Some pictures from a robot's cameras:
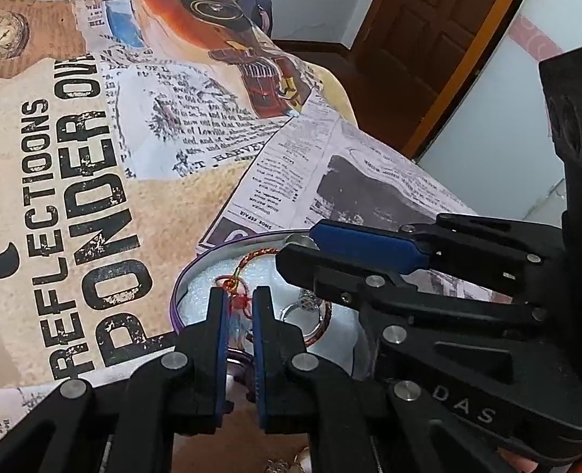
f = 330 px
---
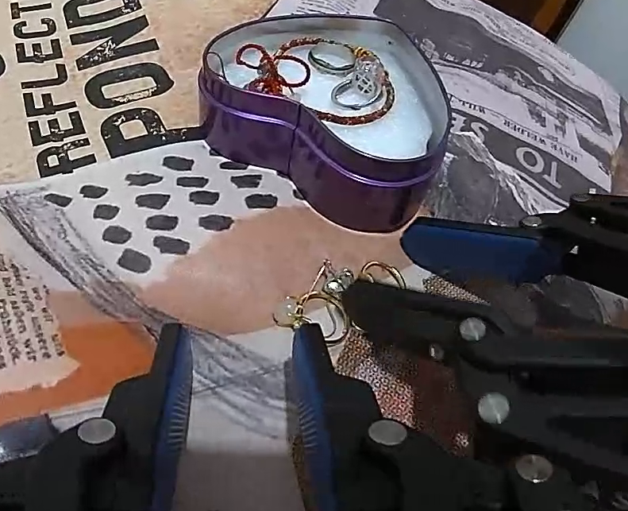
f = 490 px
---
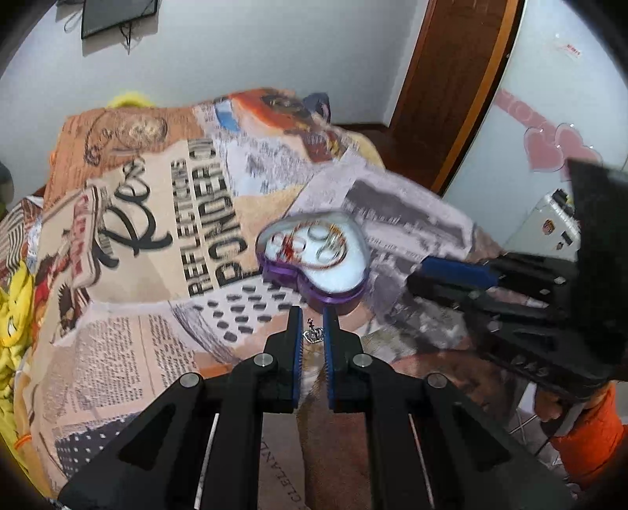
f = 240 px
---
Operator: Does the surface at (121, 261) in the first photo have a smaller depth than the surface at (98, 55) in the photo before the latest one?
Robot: Yes
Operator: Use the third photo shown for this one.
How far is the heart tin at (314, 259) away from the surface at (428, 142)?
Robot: 77.9 inches
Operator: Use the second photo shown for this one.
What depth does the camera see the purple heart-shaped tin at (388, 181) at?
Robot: 6.4 inches
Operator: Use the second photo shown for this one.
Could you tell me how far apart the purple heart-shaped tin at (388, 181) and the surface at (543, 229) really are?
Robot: 2.3 inches
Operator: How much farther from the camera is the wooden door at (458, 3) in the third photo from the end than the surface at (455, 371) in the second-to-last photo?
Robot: 45.2 inches
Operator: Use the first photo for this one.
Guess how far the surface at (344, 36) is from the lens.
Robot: 76.4 inches
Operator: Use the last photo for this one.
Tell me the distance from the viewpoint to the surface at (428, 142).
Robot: 66.2 inches
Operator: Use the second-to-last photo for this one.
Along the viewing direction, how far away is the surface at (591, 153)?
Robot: 9.3 inches
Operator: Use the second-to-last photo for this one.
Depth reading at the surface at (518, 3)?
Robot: 65.7 inches
